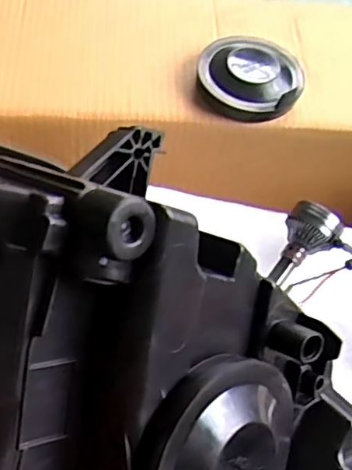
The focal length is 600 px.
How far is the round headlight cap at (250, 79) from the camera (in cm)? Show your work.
Edges: (196, 79), (305, 79)
Physical span ≈ 8.3 cm
Span in the image = 305 - 196 = 109 px
Distance from the camera = focal length · physical span / span in the image = 600 · 8.3 / 109 = 45.7 cm
